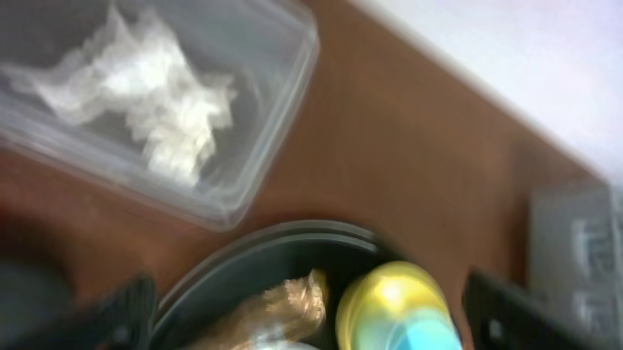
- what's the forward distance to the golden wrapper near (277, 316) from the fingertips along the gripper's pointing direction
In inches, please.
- 6 in
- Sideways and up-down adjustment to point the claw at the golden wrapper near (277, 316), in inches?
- 1 in to the left; 7 in down
